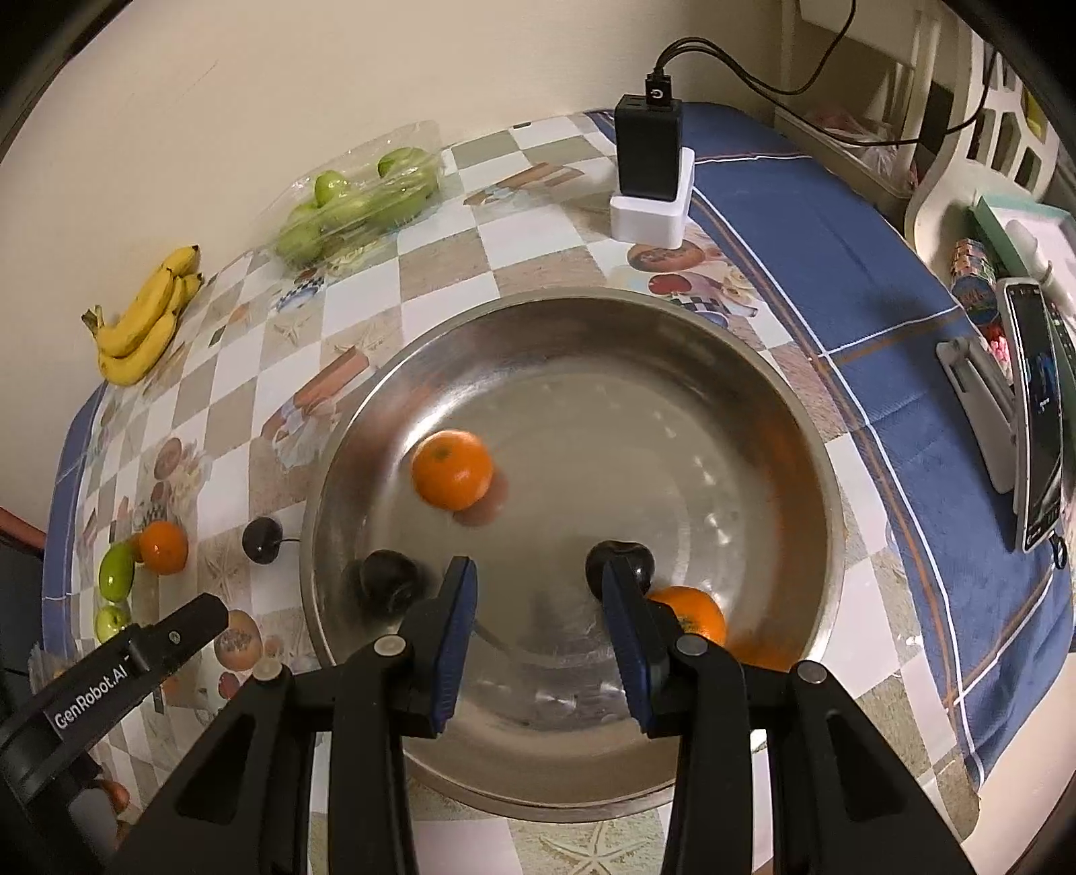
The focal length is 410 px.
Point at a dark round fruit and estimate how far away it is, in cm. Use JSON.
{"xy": [390, 581], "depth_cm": 16.6}
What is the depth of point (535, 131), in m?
0.334
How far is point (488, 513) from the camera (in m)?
0.192
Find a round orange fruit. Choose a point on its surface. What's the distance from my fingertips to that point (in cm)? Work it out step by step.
Where the fingertips would meet: pixel (539, 576), depth ≈ 12.9 cm
Round orange fruit: pixel (450, 463), depth ≈ 17.4 cm
Forward = object depth - fingertip depth = 17.4 - 12.9 = 4.5 cm
Right of the fingertips ≈ -3.8 cm
Down from the fingertips ≈ -3.6 cm
Distance = √(forward² + right² + down²) = √(4.5² + (-3.8)² + (-3.6)²) = 6.9 cm
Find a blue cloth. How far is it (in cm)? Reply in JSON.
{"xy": [838, 278], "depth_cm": 20.7}
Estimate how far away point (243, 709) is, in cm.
5.3
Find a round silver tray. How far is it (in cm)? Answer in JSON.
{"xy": [622, 417], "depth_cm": 19.7}
